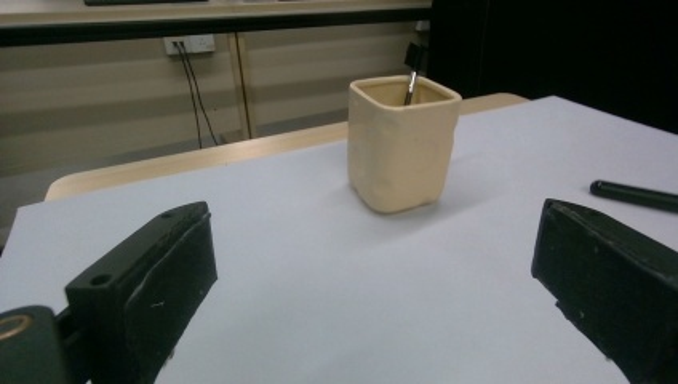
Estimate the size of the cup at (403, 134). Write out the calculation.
True span: about 13.4 cm
Edges: (402, 210), (405, 76)
Span in pixels = sqrt((405 - 402)^2 + (210 - 76)^2) = 134 px
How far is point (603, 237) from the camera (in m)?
0.073
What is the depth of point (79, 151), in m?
1.263
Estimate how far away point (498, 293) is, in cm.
25.7
